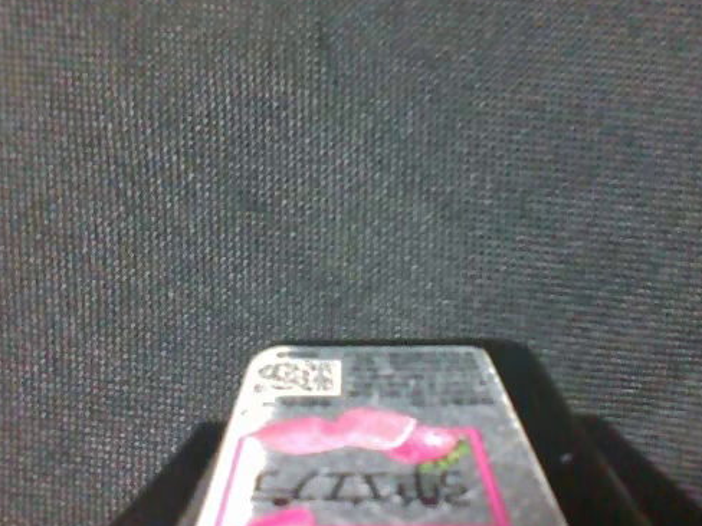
camera depth of the surface at x=514, y=158: 199 mm
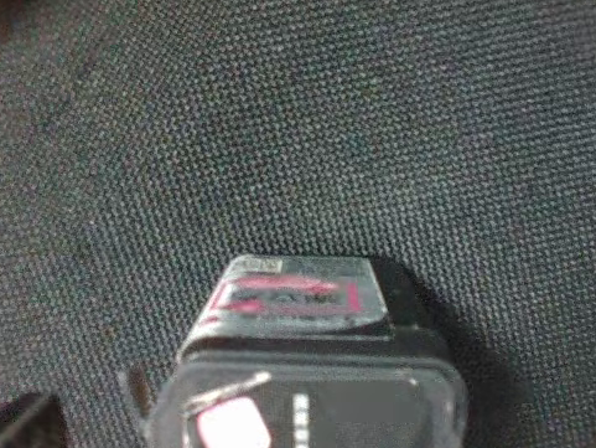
camera depth of the surface at x=36, y=256: 182 mm
